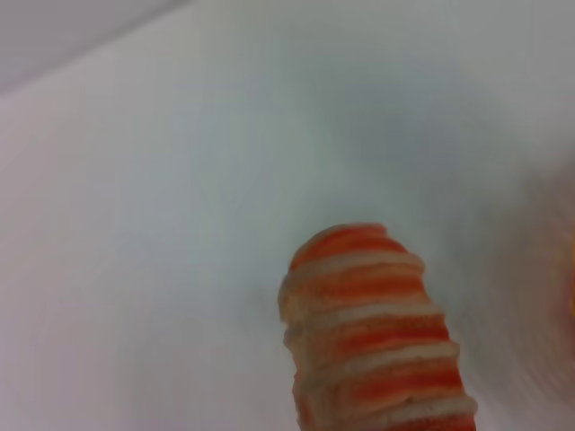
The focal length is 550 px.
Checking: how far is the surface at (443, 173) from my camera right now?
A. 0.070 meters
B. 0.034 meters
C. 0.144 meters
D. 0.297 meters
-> D. 0.297 meters
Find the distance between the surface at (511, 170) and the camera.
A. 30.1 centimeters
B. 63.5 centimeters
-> A. 30.1 centimeters
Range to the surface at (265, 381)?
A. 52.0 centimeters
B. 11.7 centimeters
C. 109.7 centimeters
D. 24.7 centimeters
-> D. 24.7 centimeters
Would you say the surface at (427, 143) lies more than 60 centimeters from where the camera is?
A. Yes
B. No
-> B. No
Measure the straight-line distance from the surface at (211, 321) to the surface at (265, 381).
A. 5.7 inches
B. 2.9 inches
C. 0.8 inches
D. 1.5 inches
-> D. 1.5 inches
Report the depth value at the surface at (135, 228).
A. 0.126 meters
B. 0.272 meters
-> B. 0.272 meters
